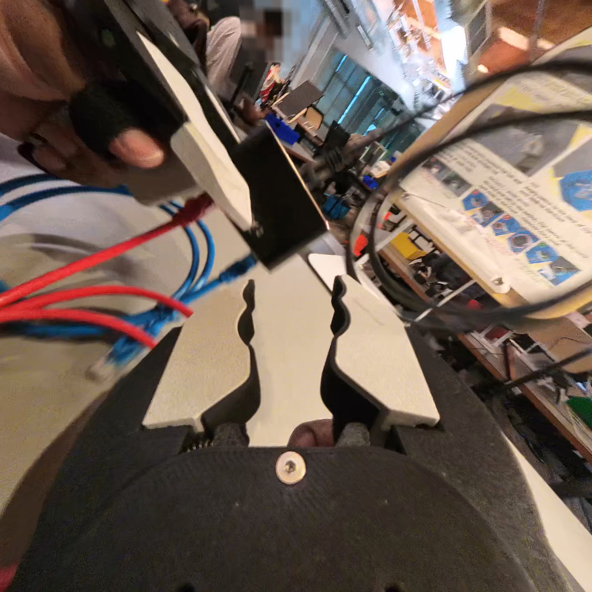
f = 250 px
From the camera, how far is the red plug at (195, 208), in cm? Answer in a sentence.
The camera is 16.1 centimeters from the red plug at (195, 208).
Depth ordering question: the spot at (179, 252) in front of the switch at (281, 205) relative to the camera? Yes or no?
No.
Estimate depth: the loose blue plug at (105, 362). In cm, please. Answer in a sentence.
The camera is 14.7 centimeters from the loose blue plug at (105, 362).
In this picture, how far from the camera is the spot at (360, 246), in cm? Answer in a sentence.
That's 268.1 centimeters.
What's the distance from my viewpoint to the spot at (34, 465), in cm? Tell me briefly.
Looks like 11.1 centimeters.
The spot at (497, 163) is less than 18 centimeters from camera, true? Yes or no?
No.
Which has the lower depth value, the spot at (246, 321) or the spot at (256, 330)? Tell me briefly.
Looks like the spot at (246, 321).
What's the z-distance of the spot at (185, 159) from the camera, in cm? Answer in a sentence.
That's 12.3 centimeters.
